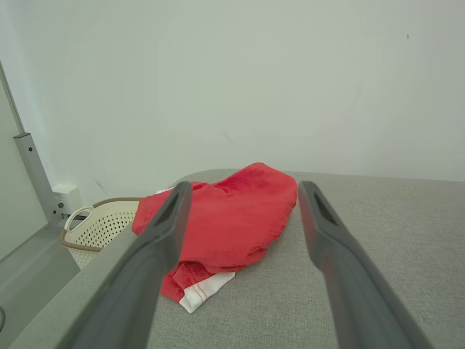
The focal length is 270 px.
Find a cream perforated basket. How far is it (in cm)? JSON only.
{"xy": [113, 212], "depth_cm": 81.9}
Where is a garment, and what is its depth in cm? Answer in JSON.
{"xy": [243, 205], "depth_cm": 30.2}
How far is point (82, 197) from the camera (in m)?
0.878
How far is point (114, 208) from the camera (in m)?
0.816
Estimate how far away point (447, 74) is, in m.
0.518
